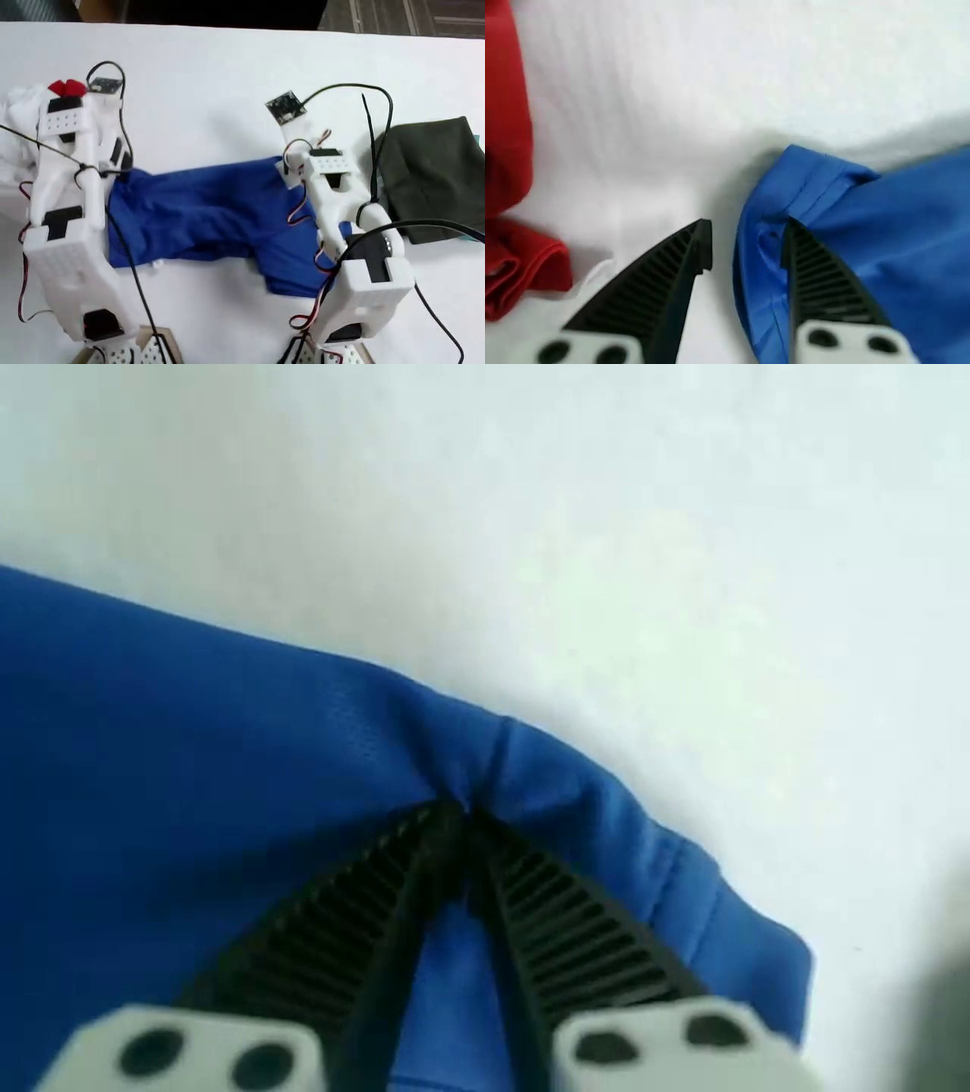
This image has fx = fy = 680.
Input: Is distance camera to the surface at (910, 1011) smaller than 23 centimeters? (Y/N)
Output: Y
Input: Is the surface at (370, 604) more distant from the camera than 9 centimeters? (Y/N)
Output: Y
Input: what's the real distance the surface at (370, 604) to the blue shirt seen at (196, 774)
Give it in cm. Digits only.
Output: 4.1
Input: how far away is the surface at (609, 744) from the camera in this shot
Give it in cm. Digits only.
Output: 12.7
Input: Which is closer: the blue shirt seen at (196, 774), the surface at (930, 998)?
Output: blue shirt seen at (196, 774)
